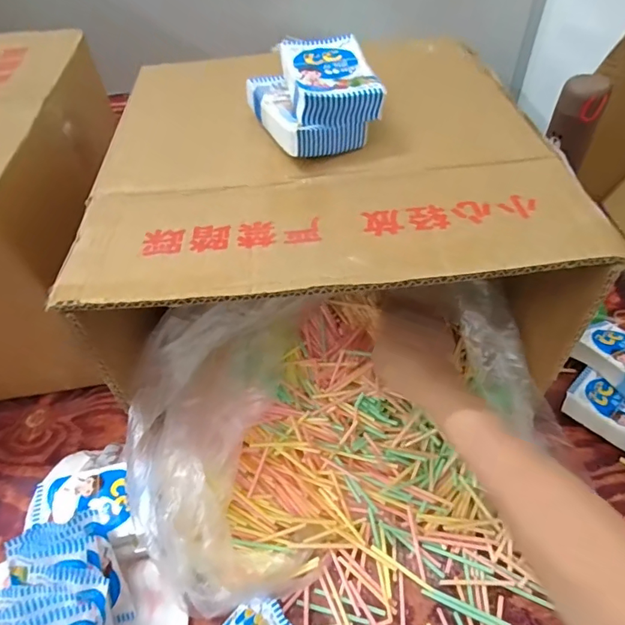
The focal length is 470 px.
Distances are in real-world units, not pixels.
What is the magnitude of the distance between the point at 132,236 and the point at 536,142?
0.339 meters

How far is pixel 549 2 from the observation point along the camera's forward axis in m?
0.972

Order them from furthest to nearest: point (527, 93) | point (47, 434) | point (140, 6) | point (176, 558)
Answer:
point (140, 6) > point (527, 93) > point (47, 434) > point (176, 558)

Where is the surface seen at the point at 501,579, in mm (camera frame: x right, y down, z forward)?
(163, 231, 405)

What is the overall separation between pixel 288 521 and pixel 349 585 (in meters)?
0.074

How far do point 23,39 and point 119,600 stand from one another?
25.78 inches

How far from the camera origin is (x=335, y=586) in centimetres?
40.8

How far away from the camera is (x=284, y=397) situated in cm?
47.0

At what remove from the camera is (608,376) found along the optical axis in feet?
1.637

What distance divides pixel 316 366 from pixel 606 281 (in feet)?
0.891

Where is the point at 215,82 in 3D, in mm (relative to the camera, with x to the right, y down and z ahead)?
(-104, -245, 499)

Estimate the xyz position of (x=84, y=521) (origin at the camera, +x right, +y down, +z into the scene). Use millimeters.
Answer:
(-189, 173, 388)

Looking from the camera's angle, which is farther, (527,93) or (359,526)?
(527,93)

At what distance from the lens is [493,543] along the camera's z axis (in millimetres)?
419

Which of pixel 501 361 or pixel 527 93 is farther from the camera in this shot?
pixel 527 93

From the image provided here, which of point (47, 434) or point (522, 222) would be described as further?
point (47, 434)

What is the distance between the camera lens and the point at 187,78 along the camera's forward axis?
1.657 ft

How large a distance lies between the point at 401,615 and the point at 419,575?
0.114 ft

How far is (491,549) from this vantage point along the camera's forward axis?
1.366 ft

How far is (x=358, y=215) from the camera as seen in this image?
0.352 meters

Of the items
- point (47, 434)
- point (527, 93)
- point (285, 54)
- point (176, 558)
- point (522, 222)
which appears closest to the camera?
point (522, 222)

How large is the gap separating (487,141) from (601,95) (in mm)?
283

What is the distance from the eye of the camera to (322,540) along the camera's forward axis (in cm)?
42.8
